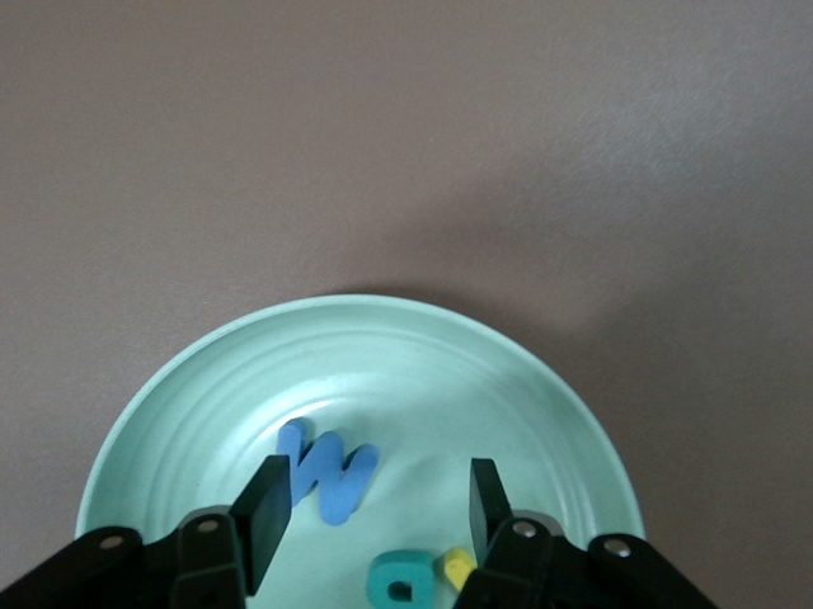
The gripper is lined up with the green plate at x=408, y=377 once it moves 0.009 meters right and 0.034 meters up.
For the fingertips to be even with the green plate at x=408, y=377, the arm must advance 0.027 meters.
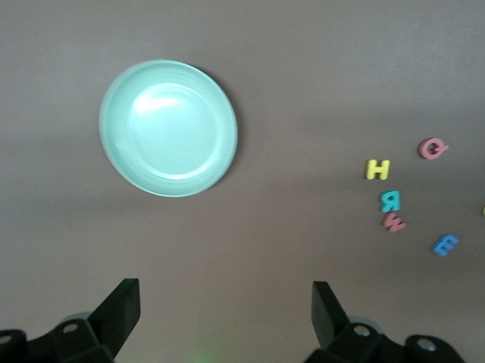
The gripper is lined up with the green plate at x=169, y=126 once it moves 0.105 meters left and 0.126 meters up.
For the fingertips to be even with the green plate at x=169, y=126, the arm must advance 0.296 meters.
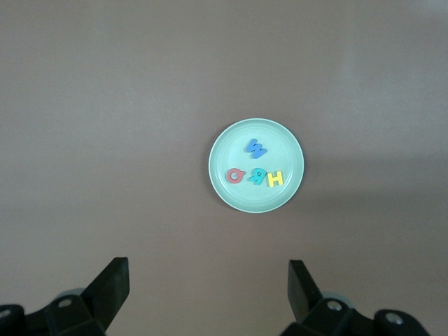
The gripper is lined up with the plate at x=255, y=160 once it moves 0.073 meters right and 0.047 meters up.
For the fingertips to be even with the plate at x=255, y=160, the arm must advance 0.429 meters.
